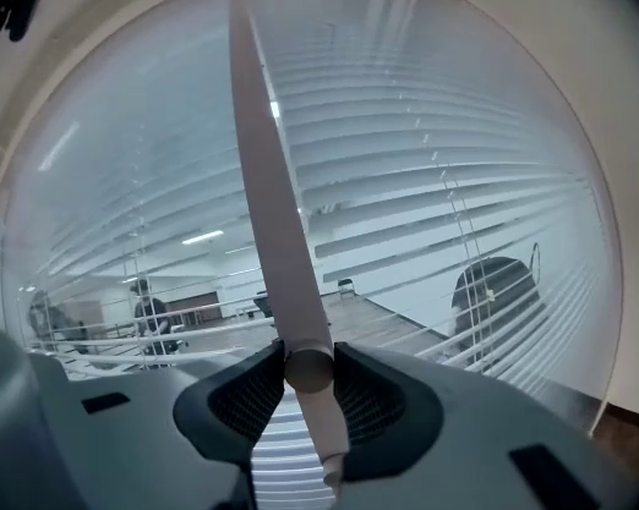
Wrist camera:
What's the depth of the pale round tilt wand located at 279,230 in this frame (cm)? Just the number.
11.8
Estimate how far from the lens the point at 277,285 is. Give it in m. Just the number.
0.116
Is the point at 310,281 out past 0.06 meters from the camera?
yes
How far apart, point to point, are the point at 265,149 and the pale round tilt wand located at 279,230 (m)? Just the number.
0.062
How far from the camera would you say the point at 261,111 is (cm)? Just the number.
11.9
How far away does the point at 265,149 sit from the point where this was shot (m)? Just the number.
0.119
